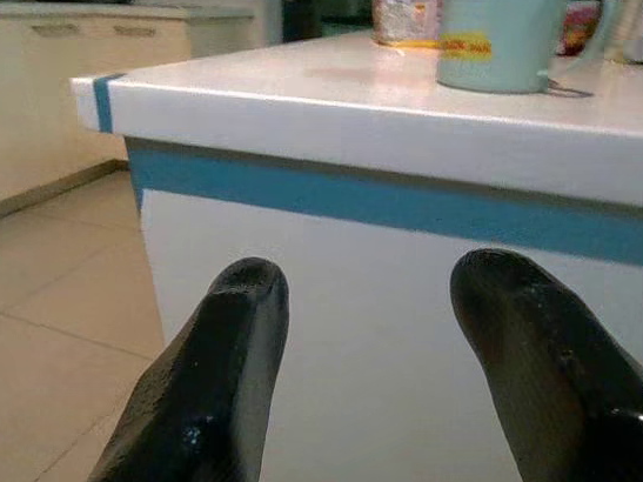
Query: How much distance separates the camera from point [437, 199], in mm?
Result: Roughly 259 mm from the viewpoint.
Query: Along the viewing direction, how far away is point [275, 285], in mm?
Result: It's about 92 mm away.
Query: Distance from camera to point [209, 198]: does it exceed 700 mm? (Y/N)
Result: N
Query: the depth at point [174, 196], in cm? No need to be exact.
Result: About 33 cm.
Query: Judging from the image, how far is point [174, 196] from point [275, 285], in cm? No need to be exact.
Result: My estimate is 25 cm.
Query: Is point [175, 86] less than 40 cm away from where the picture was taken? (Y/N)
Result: Y
